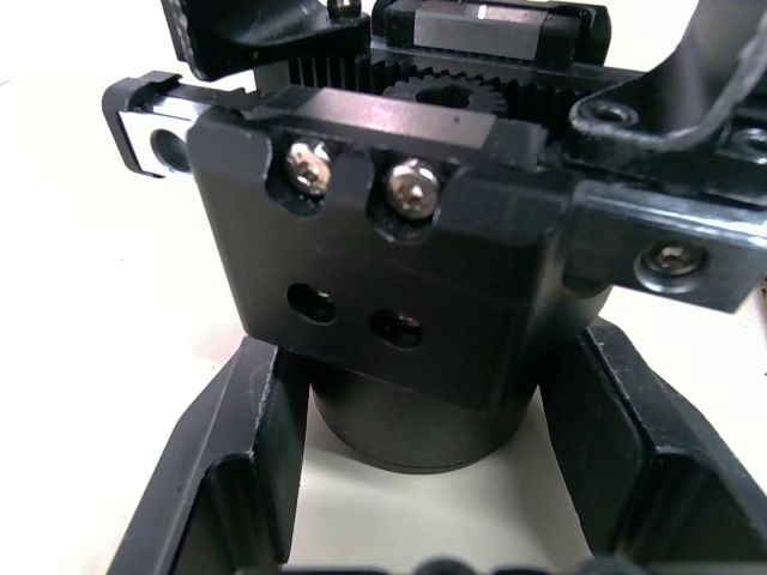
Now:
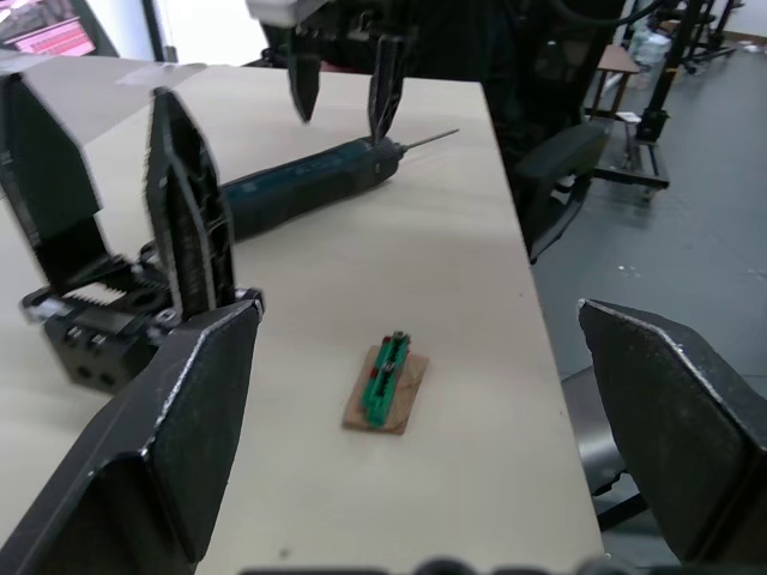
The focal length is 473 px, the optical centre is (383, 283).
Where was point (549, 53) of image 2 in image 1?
out of view
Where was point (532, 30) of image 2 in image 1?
out of view
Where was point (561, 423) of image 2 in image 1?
out of view
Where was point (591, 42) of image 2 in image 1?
out of view
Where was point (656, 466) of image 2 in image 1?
on the gripper
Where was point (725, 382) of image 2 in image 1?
on the gripper
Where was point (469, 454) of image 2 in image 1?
out of view
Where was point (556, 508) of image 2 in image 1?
out of view
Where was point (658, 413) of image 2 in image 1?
on the gripper
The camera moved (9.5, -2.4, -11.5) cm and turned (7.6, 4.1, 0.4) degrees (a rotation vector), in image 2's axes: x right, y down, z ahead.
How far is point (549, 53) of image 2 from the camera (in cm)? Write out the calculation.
In image 1: out of view, so can't triangulate
Depth ≈ 91.8 cm
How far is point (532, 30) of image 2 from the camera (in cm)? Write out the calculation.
In image 1: out of view, so can't triangulate
Depth ≈ 89.7 cm
